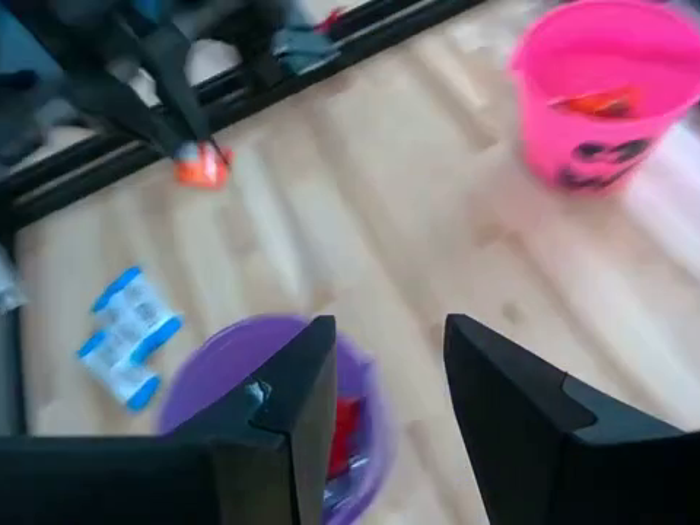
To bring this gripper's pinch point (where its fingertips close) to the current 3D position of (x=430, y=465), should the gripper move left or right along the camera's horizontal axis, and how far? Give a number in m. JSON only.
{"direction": "right", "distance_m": 0.051}

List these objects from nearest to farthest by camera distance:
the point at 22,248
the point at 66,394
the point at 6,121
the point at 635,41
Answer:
the point at 6,121
the point at 635,41
the point at 66,394
the point at 22,248

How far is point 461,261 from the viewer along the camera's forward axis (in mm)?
441

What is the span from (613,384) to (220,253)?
15.03 inches

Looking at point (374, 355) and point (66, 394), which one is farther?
point (66, 394)

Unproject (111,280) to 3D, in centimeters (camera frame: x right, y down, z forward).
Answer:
(-25.6, 1.9, 51.2)

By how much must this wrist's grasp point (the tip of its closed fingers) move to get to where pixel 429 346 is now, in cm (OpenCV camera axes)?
(5.6, 5.4, 30.2)

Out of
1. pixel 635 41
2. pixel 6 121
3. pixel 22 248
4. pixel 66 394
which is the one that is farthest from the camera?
pixel 22 248

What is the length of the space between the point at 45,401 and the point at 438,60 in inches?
21.99

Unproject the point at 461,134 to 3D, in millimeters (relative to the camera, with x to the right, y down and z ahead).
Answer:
(120, -137, 506)

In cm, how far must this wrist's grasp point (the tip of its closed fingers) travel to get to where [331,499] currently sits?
28.9

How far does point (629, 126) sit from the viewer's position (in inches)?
13.30

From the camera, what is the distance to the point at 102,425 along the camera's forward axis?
439 mm

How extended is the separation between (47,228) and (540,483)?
2.101ft

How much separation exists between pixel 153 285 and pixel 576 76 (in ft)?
1.548

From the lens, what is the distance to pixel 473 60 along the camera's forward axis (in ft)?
1.811

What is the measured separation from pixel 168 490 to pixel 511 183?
0.475 metres

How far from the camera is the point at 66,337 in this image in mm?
490

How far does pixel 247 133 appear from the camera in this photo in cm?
57.3

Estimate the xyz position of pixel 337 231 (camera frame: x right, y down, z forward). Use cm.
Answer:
(-1.2, -3.2, 48.4)

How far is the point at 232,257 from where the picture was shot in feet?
1.624

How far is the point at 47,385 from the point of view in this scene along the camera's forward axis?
0.469 metres

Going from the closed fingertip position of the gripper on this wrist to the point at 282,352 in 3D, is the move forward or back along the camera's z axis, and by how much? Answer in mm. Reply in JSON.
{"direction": "back", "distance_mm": 25}

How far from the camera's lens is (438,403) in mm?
388

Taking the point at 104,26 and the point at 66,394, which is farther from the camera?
the point at 66,394

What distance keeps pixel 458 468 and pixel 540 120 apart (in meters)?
0.283

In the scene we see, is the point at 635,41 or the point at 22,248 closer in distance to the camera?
the point at 635,41
